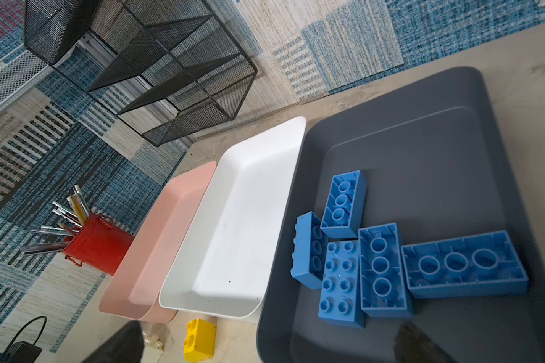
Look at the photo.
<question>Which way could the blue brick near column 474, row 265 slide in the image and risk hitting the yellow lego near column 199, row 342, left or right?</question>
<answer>Left.</answer>
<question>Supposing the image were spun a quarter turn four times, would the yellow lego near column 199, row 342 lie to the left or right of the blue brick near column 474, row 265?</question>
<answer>Left.</answer>
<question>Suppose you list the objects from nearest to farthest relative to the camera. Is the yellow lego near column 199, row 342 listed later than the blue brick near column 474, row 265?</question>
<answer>Yes.</answer>
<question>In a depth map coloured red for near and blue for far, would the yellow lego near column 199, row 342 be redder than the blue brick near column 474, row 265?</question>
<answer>No.</answer>
